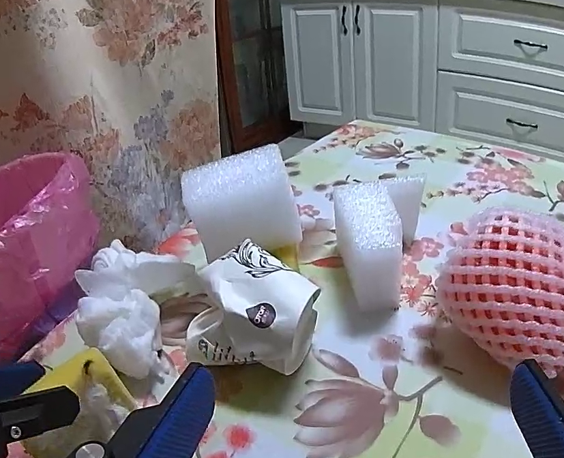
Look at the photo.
What distance is the point at (131, 110) from the camera at? Reply in plain English. Answer: In this image, the depth of the point at (131, 110) is roughly 22.5 in.
How far apart are the point at (345, 14) and the point at (558, 157) in real space, point to point? Reply in plain English. Answer: Straight-line distance, the point at (345, 14) to the point at (558, 157): 42.0 in.
distance from camera to the point at (161, 199)? Reply in plain English. Answer: The z-distance from the camera to the point at (161, 199) is 25.3 in.
Depth estimate for the point at (558, 157), please. Reply in plain English. Answer: The point at (558, 157) sits 53.7 in from the camera.
Ranking the point at (188, 399) and the point at (184, 284) by distance from the camera, which comes out farther? Reply in plain English. Answer: Between the point at (188, 399) and the point at (184, 284), the more distant from the lens is the point at (184, 284).
What's the straight distance from the point at (547, 270) over to the point at (161, 199)? Reply in plain English. Answer: The direct distance between the point at (547, 270) and the point at (161, 199) works out to 22.5 in.
